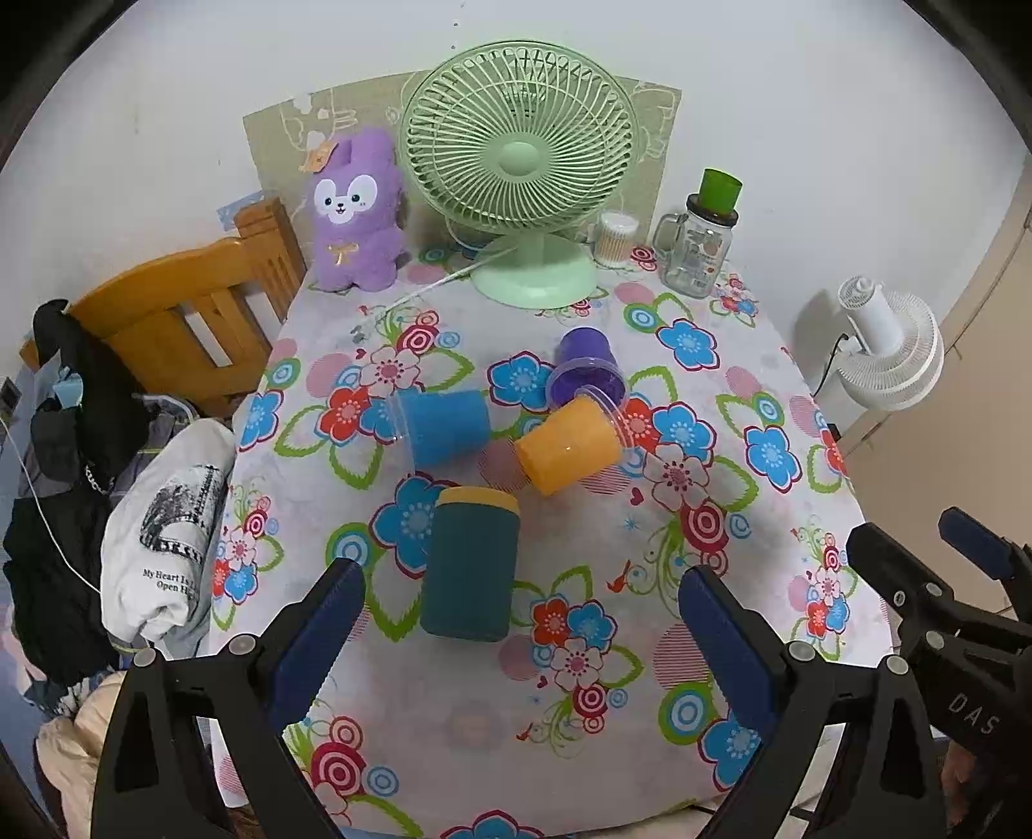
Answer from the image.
Carrying the blue cup @ (444, 423) to the green cup @ (719, 192) means a horizontal move to the right in the frame.
To sit at the horizontal centre of the frame, the purple plush toy should move right.
In camera directions, the green desk fan @ (522, 168) must be moved to the orange cup @ (567, 446) by 36 mm right, 240 mm down and 35 mm forward.
